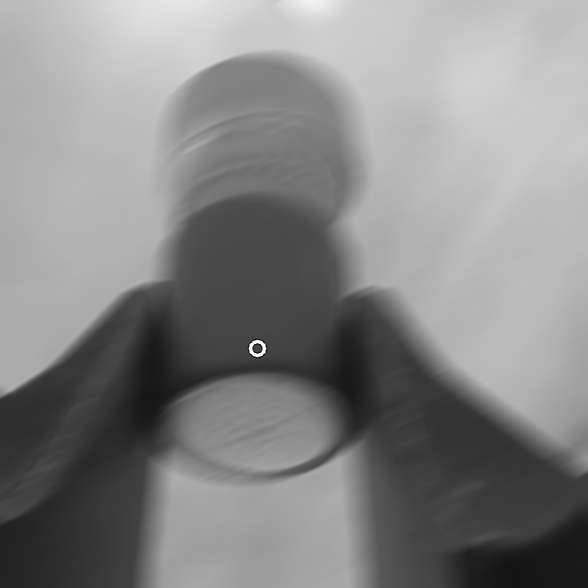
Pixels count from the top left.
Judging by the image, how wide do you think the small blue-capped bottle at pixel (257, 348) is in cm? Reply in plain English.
For the small blue-capped bottle at pixel (257, 348), the width is 2.7 cm.
